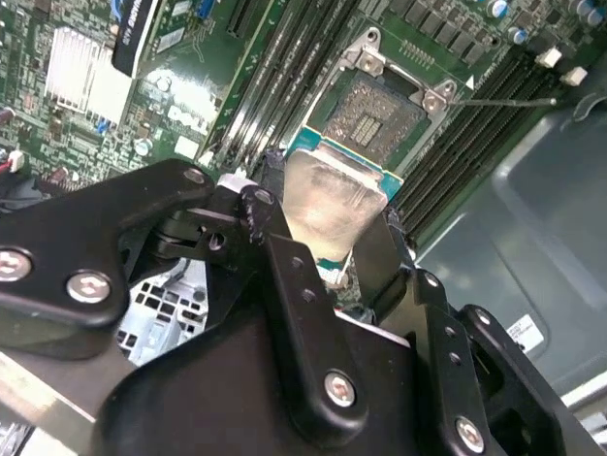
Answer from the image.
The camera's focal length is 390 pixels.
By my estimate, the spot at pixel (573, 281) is 179 mm from the camera.
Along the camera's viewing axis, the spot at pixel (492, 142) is 246 mm out.
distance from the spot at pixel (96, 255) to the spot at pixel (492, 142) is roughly 246 mm
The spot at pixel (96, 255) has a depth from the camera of 66 mm.
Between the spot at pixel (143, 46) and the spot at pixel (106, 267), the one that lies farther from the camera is the spot at pixel (143, 46).
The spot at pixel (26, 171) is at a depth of 262 mm.
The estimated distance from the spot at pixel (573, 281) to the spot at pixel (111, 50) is 270 mm.
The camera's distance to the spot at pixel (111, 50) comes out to 215 mm.
